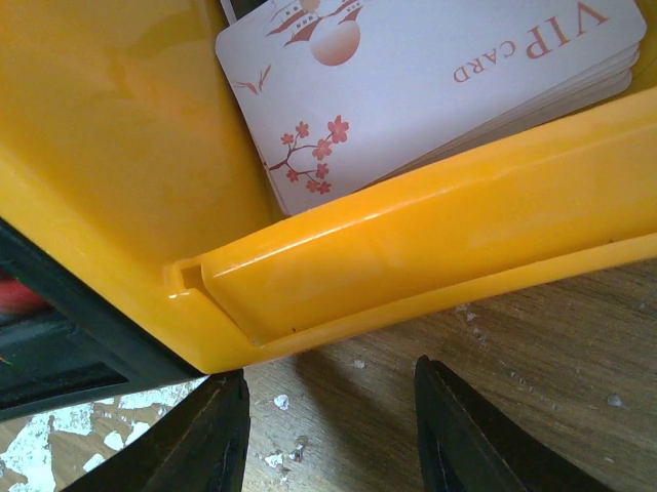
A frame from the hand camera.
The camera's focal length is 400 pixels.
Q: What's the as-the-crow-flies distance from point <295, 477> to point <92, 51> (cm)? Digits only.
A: 10.7
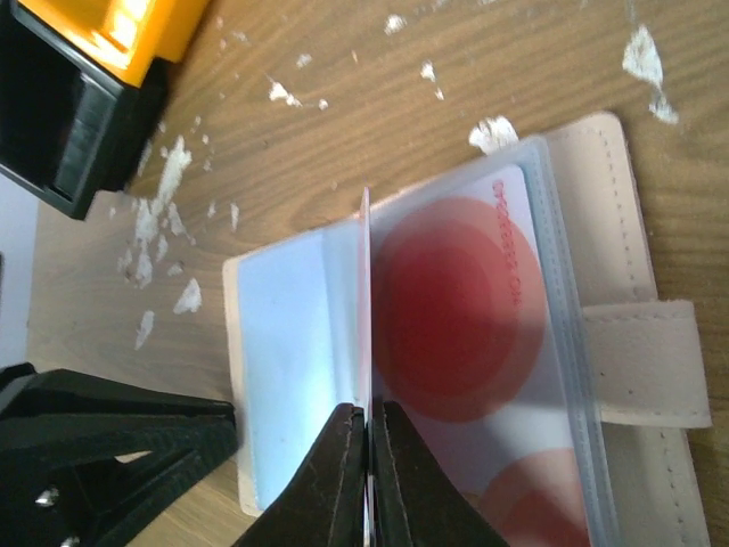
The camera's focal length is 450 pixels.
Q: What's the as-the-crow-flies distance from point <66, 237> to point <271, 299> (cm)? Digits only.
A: 41.2
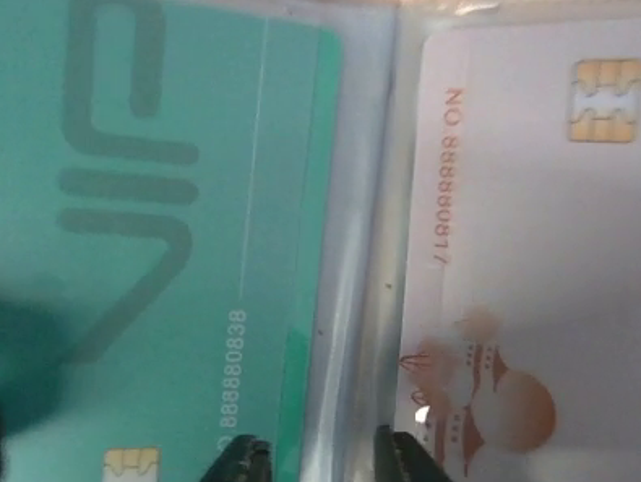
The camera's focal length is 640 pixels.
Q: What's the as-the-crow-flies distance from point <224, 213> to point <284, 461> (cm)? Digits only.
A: 4.3
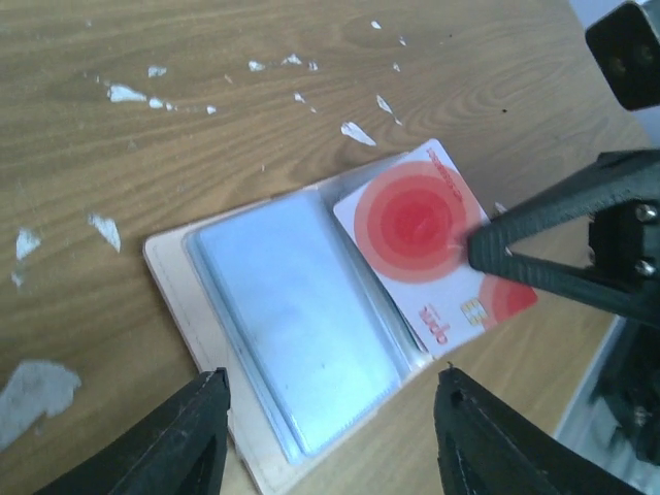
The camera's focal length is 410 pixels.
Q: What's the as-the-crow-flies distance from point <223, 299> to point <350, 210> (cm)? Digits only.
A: 6.6
